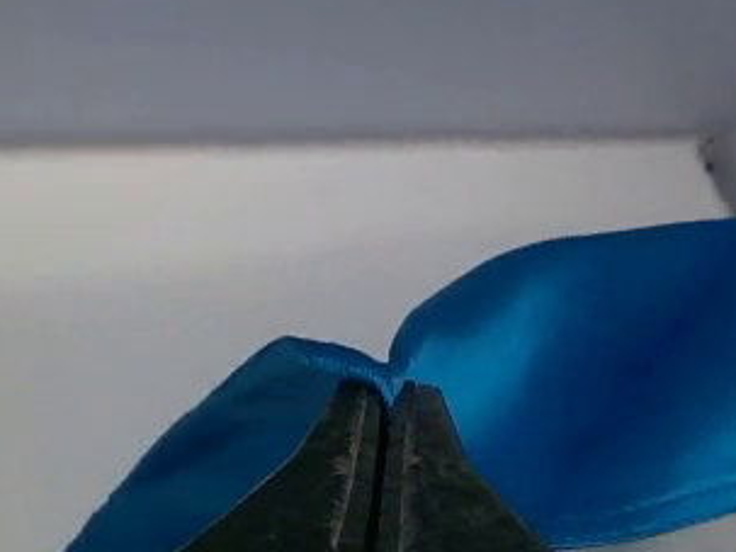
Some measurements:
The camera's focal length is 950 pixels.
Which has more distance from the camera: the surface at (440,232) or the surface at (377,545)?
The surface at (440,232)
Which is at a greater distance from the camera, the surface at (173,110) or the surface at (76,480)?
The surface at (173,110)
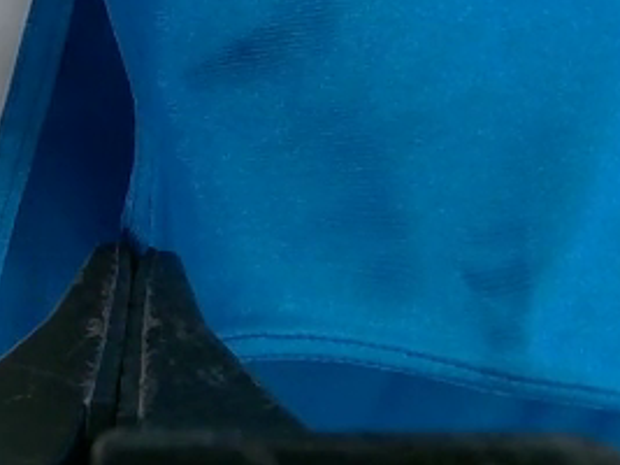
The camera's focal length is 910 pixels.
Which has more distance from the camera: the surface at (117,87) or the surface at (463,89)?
The surface at (463,89)
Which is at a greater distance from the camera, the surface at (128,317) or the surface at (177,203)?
The surface at (177,203)
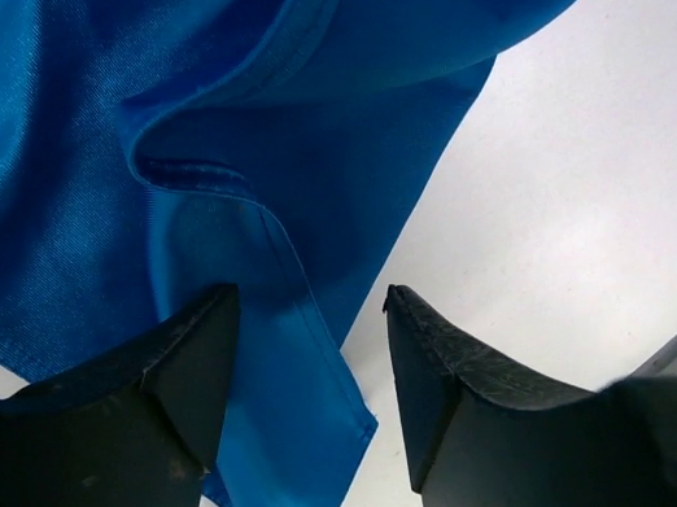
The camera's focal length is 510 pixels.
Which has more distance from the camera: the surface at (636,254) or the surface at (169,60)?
The surface at (636,254)
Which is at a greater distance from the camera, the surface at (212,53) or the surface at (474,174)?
The surface at (474,174)
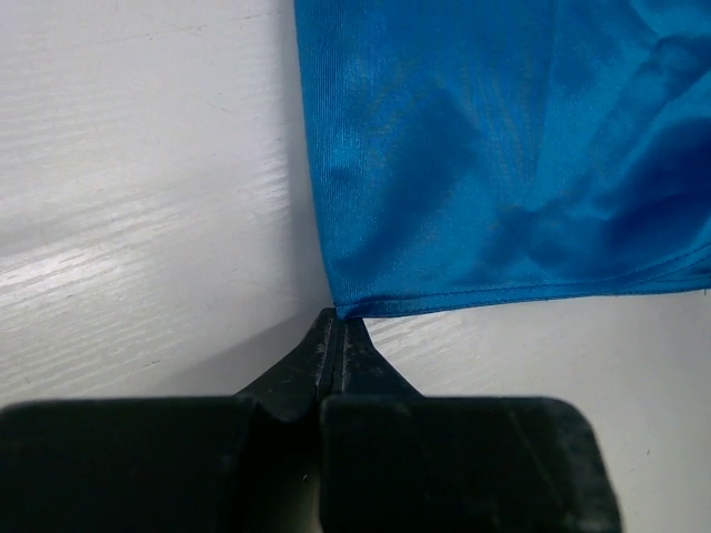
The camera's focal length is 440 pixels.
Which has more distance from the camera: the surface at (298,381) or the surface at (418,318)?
The surface at (418,318)
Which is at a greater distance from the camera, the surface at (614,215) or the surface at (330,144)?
The surface at (614,215)
